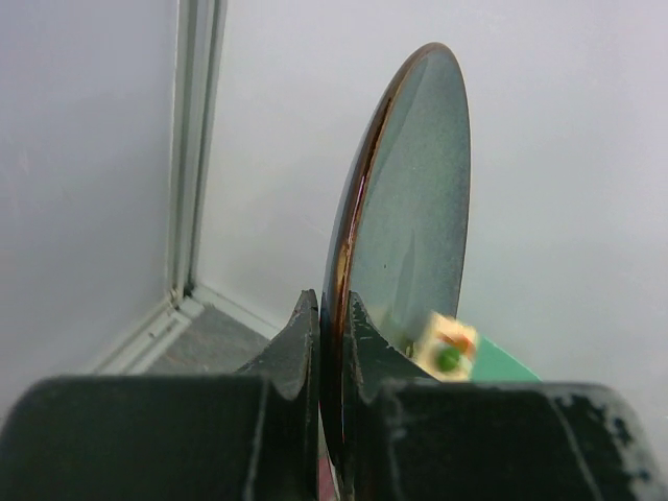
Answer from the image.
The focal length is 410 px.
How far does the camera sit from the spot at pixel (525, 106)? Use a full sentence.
The spot at pixel (525, 106) sits 335 mm from the camera.

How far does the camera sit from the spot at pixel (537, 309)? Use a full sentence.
The spot at pixel (537, 309) sits 433 mm from the camera.

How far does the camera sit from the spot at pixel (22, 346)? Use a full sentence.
The spot at pixel (22, 346) sits 399 mm from the camera.

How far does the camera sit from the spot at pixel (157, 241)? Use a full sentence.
The spot at pixel (157, 241) sits 529 mm from the camera.

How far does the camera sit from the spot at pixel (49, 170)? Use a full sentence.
The spot at pixel (49, 170) sits 326 mm from the camera.

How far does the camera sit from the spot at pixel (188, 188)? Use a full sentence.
The spot at pixel (188, 188) sits 503 mm from the camera.

